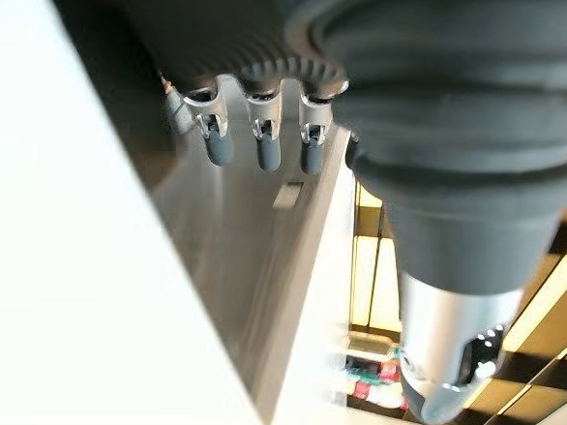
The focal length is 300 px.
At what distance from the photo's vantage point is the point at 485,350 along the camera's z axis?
0.073m

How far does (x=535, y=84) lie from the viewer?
0.046 m

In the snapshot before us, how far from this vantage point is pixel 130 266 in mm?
85

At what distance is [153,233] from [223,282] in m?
0.069

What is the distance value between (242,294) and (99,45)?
0.114 metres

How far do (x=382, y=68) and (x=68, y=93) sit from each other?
65 mm

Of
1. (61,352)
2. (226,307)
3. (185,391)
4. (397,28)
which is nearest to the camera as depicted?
(397,28)

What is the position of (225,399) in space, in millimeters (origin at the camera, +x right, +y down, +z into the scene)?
(-24, 76, 120)

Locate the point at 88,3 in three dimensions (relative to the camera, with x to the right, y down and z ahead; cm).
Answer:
(-4.5, -4.8, 7.4)

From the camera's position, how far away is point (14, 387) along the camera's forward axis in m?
0.061

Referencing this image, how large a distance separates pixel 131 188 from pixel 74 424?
6.2 centimetres

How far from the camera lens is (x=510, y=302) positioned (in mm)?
67

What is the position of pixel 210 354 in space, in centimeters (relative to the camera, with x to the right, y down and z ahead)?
(-2.8, 5.5, 11.5)

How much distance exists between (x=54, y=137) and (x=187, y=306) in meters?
0.064

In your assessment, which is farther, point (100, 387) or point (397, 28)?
point (100, 387)

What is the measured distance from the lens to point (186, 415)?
0.106 meters

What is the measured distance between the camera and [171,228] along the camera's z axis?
122 millimetres

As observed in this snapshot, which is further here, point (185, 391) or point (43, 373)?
point (185, 391)

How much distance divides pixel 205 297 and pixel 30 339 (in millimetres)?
82

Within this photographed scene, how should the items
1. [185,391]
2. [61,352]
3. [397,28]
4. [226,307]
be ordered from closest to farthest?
[397,28]
[61,352]
[185,391]
[226,307]

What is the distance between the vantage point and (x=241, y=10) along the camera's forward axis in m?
0.066

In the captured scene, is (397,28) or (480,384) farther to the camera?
(480,384)

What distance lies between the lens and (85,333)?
7.6 cm
